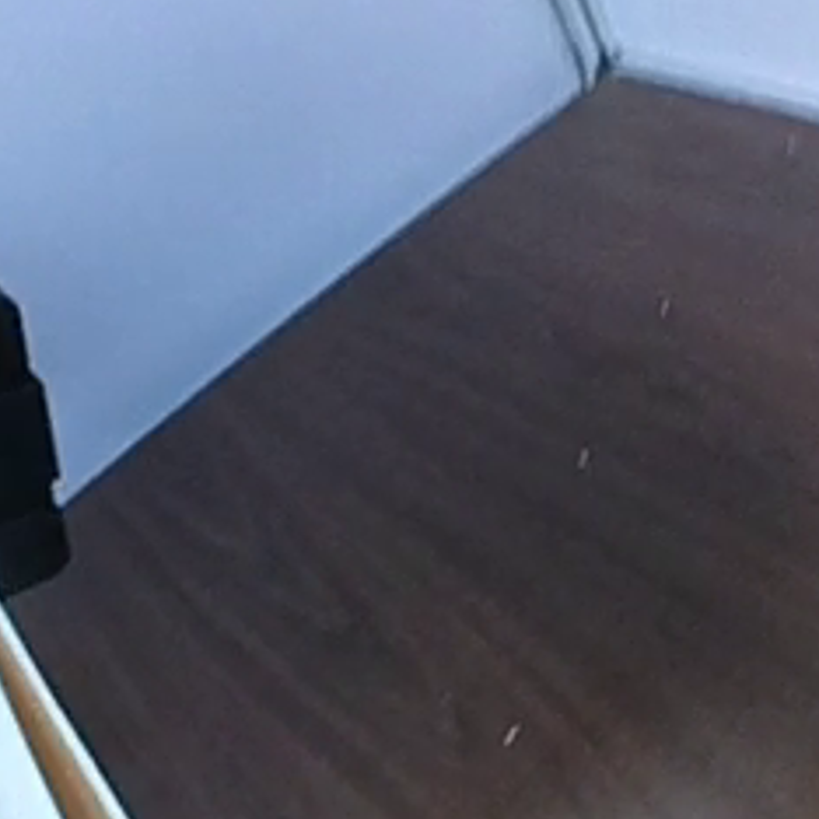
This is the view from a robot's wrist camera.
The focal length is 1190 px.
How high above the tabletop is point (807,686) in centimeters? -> 0.0 centimeters
